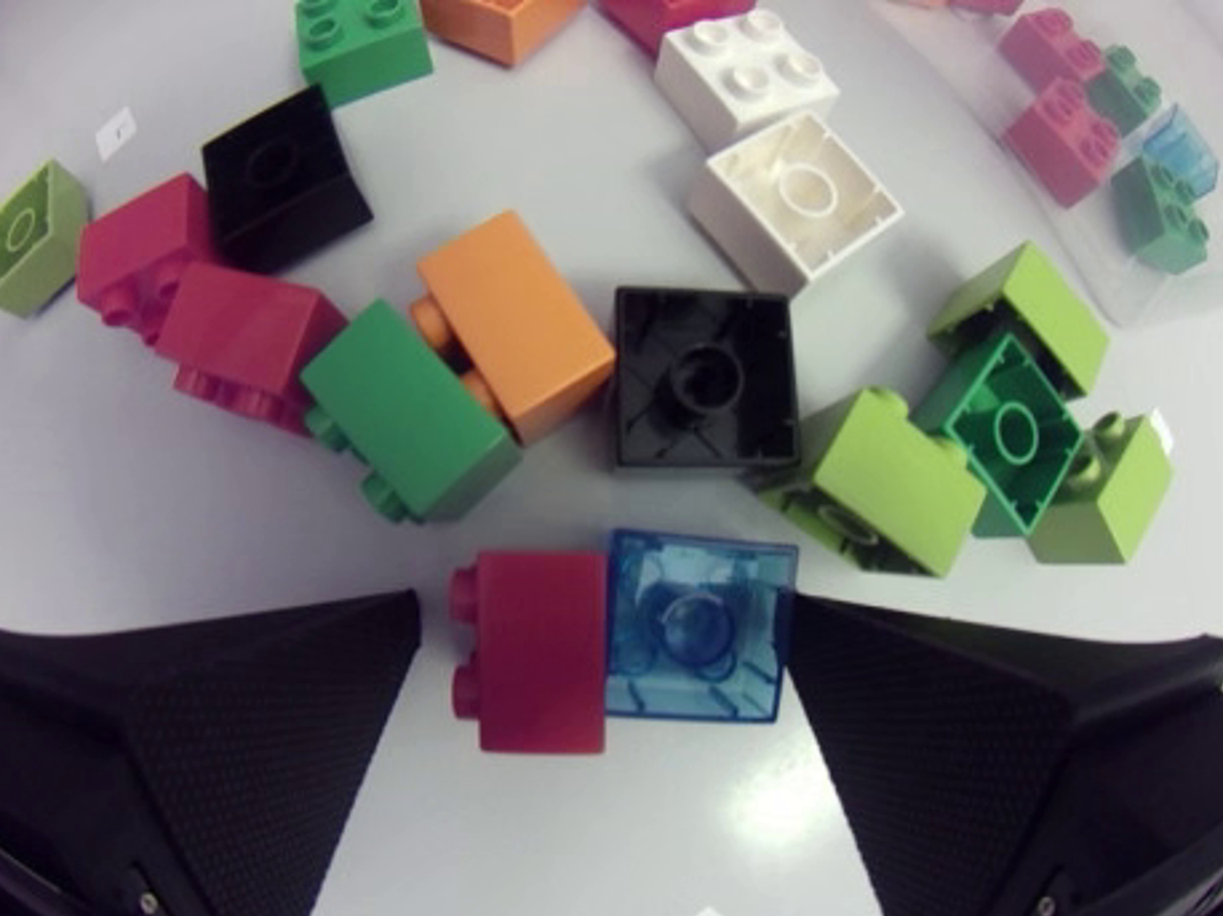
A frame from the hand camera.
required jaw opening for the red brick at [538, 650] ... 2.1 centimetres.
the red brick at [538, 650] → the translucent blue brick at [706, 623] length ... 2.8 centimetres.
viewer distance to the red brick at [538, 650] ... 8.6 centimetres.
